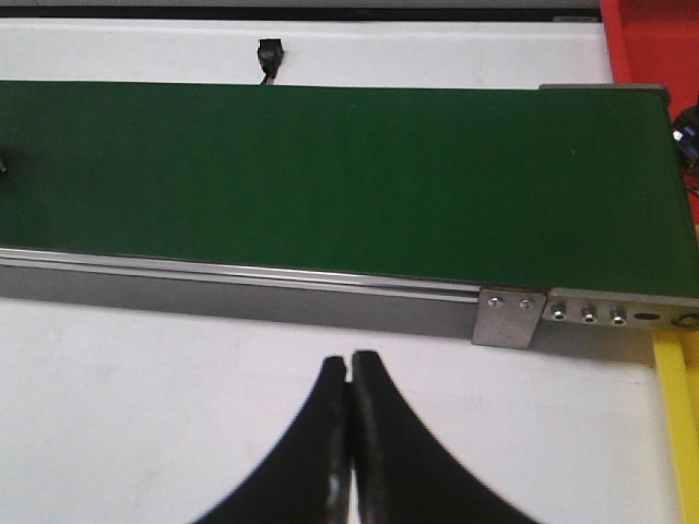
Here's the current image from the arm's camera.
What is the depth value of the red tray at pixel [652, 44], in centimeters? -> About 46.1 centimeters
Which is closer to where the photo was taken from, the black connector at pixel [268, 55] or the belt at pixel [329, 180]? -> The belt
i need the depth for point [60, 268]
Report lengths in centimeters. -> About 33.6 centimeters
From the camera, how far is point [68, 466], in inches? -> About 12.8 inches
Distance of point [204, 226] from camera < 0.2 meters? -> No
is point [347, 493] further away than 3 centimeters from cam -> Yes
